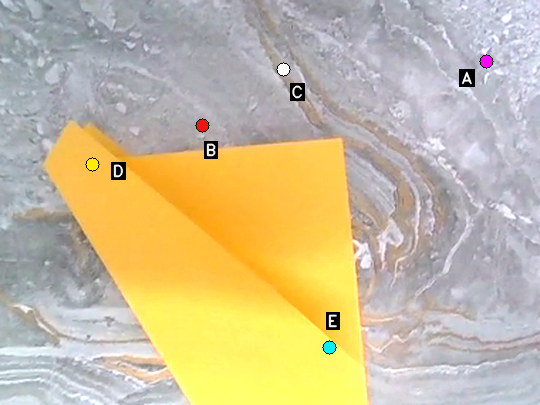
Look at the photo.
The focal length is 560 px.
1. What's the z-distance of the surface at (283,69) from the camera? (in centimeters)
16.4 centimetres
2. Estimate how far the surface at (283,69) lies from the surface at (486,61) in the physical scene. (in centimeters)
6.7 centimetres
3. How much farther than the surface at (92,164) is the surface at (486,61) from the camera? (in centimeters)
2.8 centimetres
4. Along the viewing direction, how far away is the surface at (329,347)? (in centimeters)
15.7 centimetres
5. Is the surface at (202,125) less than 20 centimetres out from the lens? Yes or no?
yes
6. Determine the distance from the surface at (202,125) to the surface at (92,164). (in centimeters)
3.1 centimetres
